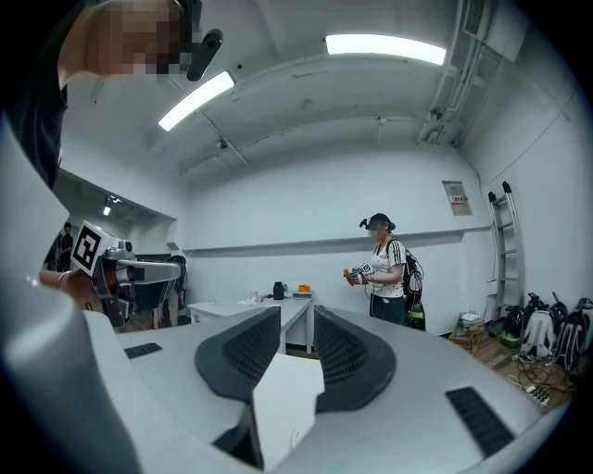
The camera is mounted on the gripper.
further back: pixel (210, 303) or pixel (230, 133) = pixel (230, 133)
depth of pixel (422, 264) (cm) = 143
line length pixel (221, 187) to pixel (255, 243) (cm) = 148
depth of pixel (230, 196) (cm) = 238
pixel (221, 187) vs pixel (255, 243) nearer = pixel (255, 243)
pixel (230, 133) distance from pixel (230, 196) (cm) = 114
